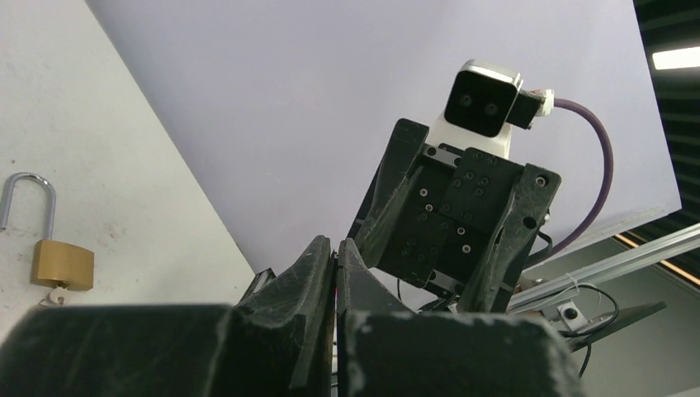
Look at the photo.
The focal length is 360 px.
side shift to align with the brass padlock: 12 inches left
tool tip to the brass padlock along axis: 4 inches
